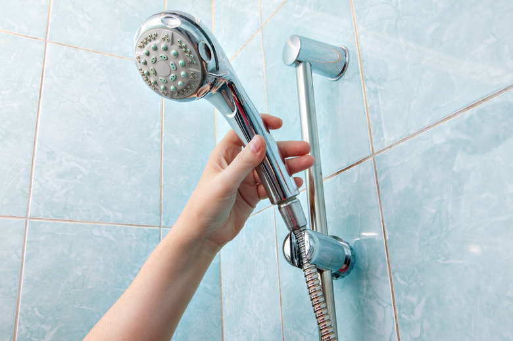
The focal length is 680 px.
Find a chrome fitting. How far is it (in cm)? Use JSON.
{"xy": [321, 253], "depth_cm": 56.1}
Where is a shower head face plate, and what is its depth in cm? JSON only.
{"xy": [169, 63], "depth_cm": 52.2}
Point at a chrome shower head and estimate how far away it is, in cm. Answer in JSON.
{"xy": [210, 79], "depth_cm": 54.5}
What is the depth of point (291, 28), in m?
0.758
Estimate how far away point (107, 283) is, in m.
0.810
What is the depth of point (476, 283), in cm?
49.8
